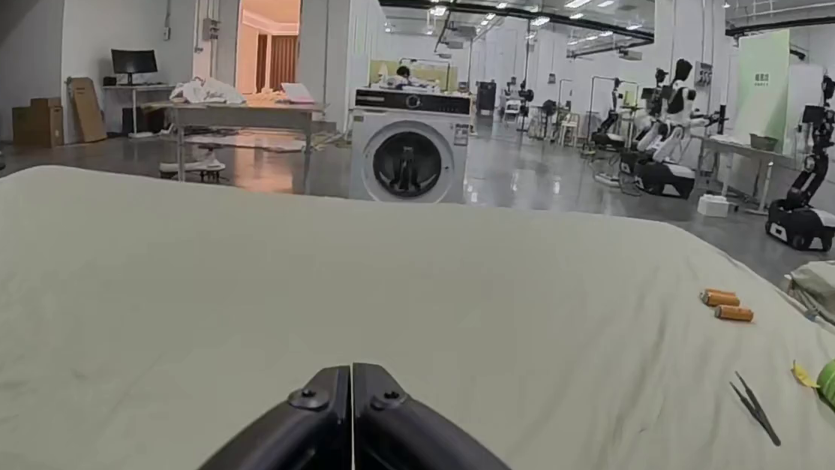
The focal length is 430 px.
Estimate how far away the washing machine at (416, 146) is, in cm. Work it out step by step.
Physical size ≈ 58.2 cm
Edges: (351, 143), (467, 150)
Size in pixels = √((467 - 351)² + (150 - 143)²) = 116 px
Distance from the camera = focal length · physical size / size in pixels = 430 · 58.2 / 116 = 215.7 cm
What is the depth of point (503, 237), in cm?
85.8
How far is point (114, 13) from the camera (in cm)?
532.6
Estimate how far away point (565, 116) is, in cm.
734.1
